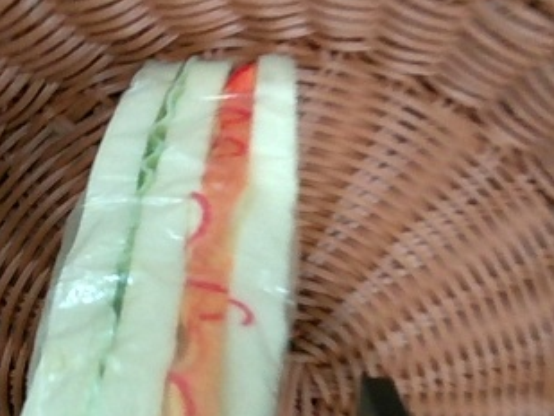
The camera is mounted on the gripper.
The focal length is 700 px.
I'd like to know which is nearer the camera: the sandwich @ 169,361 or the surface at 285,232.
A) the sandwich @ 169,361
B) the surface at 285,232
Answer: A
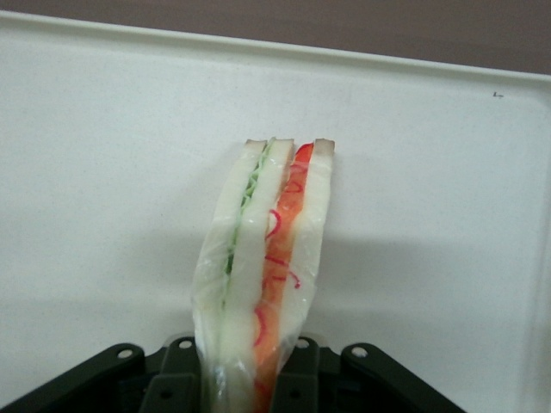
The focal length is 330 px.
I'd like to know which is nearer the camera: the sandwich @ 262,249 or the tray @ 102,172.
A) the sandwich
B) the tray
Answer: A
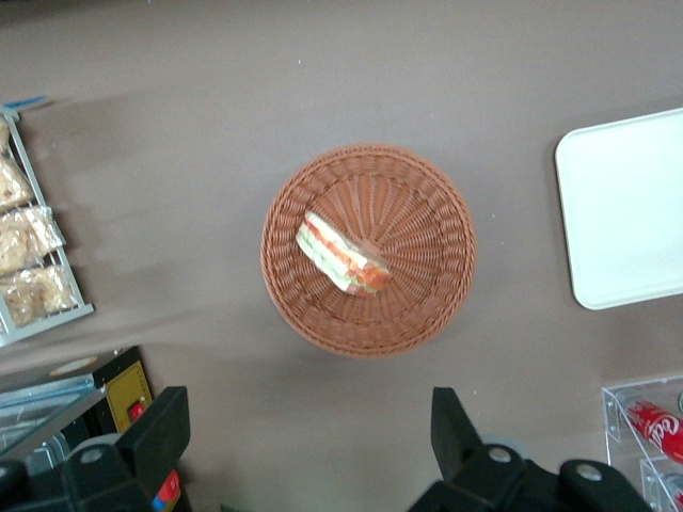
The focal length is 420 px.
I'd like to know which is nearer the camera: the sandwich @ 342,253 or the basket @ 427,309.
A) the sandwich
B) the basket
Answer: A
